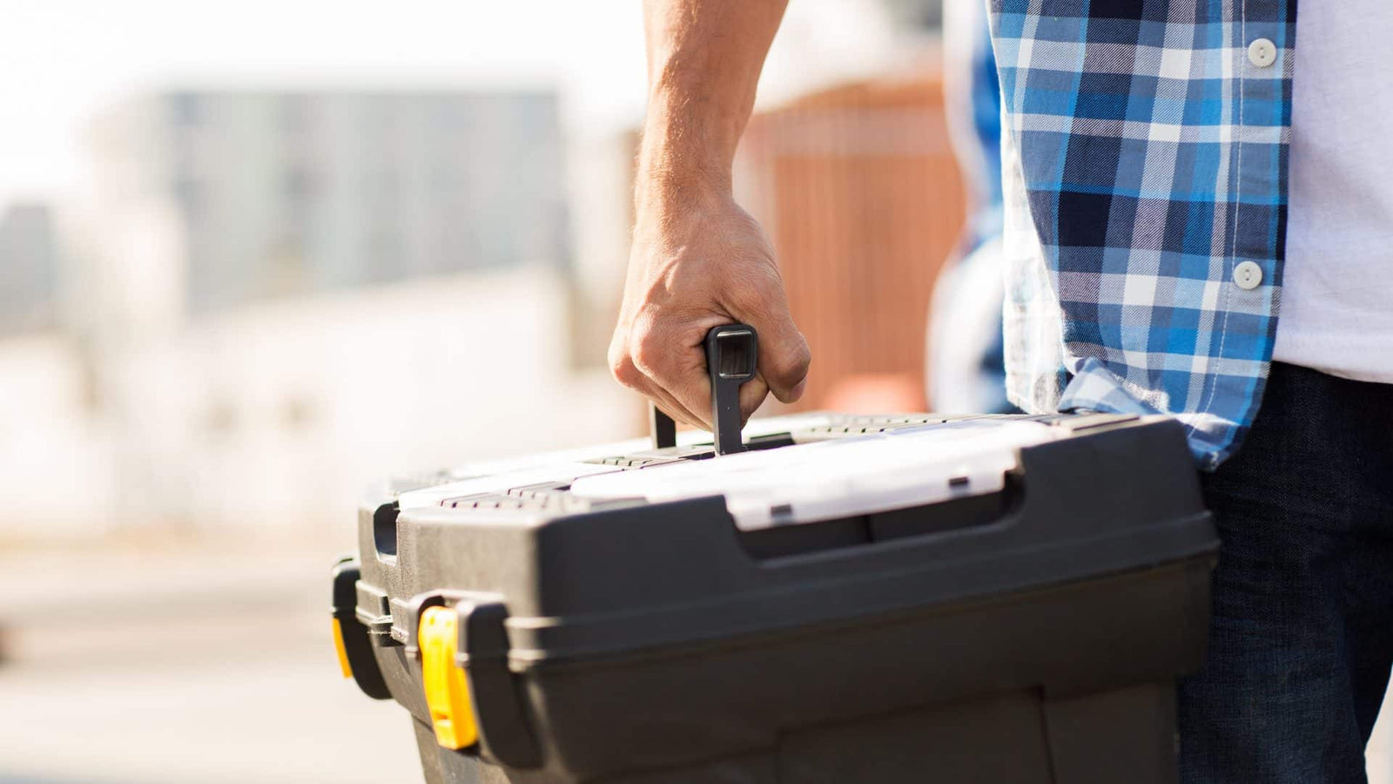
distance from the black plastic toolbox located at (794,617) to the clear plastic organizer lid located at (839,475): 73 millimetres
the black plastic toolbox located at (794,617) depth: 1050 millimetres
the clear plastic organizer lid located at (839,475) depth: 1078 millimetres
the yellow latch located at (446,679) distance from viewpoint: 1081 millimetres
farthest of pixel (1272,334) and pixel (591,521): pixel (1272,334)
